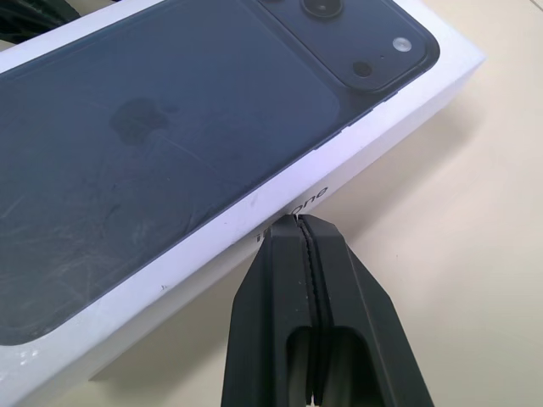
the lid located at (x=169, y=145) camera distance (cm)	9.3
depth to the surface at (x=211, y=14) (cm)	11.2
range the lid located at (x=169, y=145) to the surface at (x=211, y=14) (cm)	5.1
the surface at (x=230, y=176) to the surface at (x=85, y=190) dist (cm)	3.8
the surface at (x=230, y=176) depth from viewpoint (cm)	9.0
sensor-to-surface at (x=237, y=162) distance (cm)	9.2
